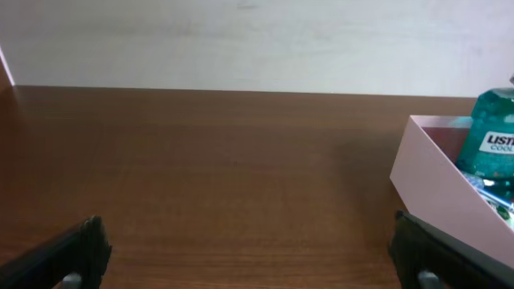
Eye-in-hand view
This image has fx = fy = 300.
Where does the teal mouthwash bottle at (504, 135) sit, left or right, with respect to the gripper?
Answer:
It's right for the teal mouthwash bottle at (504, 135).
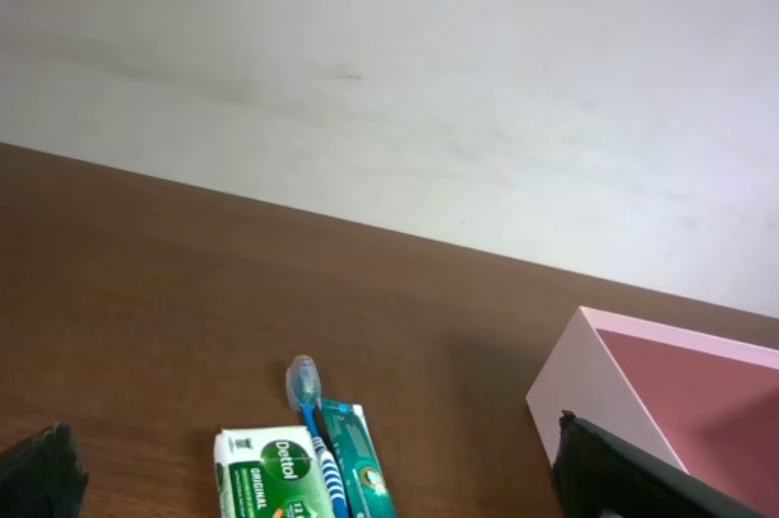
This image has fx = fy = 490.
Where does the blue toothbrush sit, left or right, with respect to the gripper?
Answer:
It's left for the blue toothbrush.
